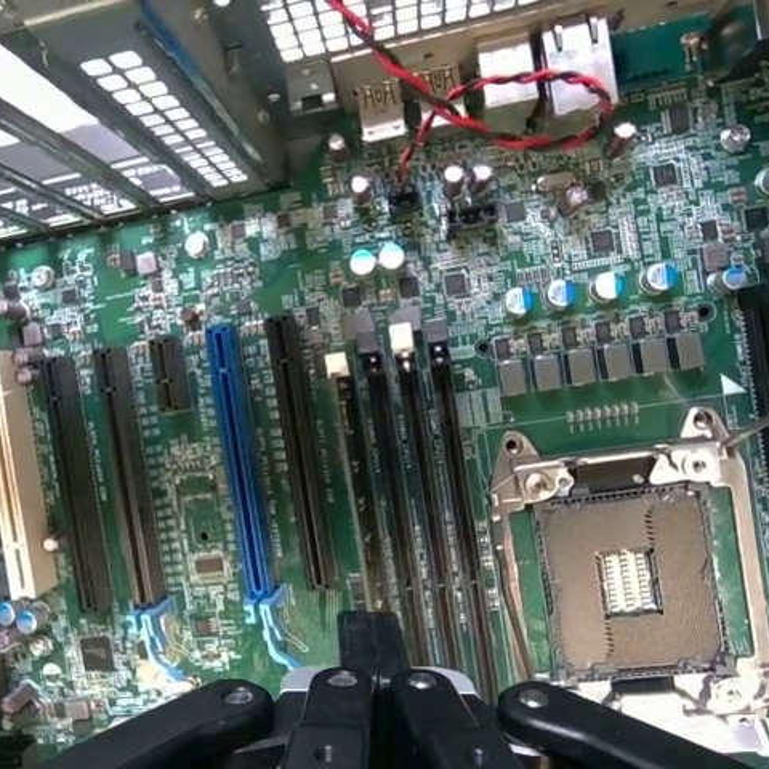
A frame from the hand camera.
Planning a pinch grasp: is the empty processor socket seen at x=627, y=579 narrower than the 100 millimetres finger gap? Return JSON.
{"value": true}
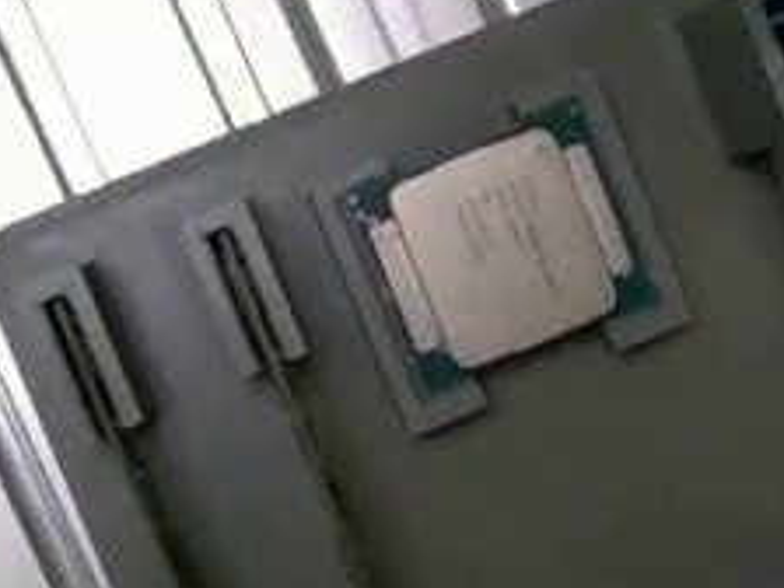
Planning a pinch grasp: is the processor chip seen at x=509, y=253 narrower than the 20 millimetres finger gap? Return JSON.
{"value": false}
